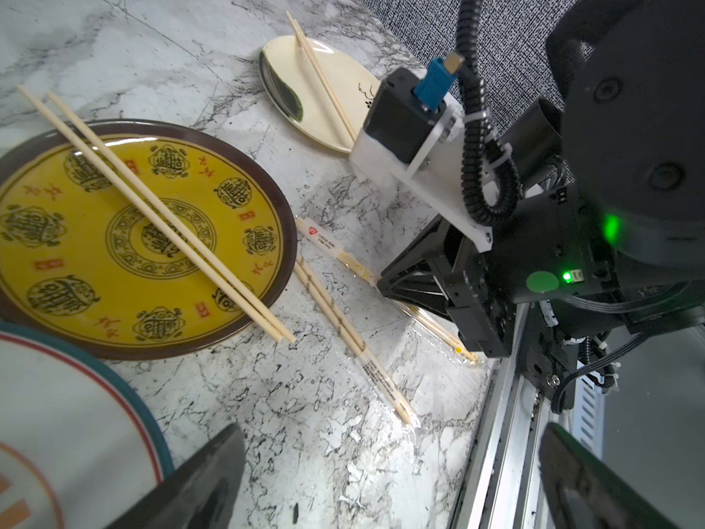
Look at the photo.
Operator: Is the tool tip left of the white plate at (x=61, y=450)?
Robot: No
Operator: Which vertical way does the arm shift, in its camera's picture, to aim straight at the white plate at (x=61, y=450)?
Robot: down
